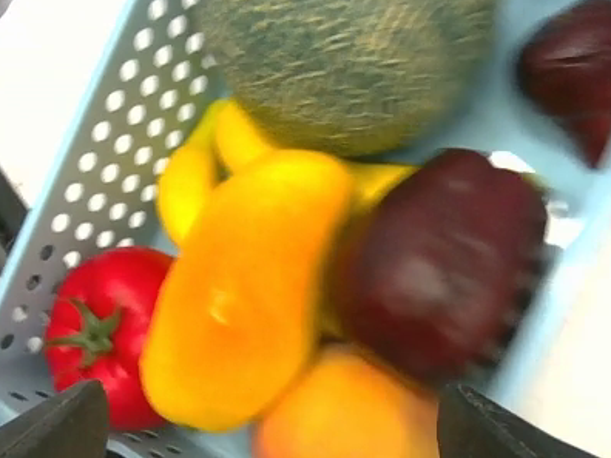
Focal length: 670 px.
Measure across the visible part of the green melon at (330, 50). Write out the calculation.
True span ≈ 10.5 cm
Edges: (212, 50), (489, 50)
Span in the image = 489 - 212 = 277 px
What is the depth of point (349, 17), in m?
0.216
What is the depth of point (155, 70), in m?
0.304
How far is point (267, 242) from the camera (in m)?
0.244
